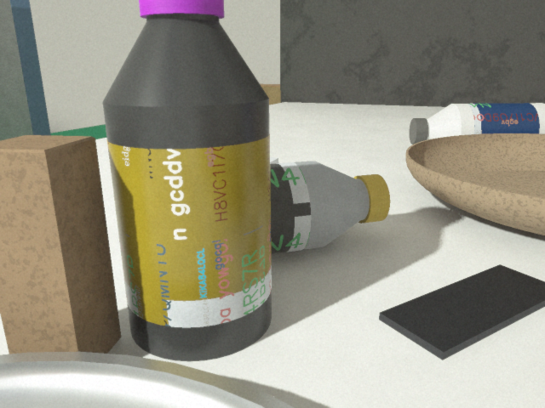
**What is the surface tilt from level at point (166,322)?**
89°

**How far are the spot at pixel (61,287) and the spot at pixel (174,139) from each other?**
62 millimetres

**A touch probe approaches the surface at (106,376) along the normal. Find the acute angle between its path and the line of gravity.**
52°

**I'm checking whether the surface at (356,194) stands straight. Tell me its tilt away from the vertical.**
27°

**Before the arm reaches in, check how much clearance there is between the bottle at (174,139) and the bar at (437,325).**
47 millimetres

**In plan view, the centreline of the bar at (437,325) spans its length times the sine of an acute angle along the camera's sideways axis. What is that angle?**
58°

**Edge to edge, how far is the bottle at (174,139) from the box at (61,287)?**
4 millimetres

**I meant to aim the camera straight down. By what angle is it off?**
72°

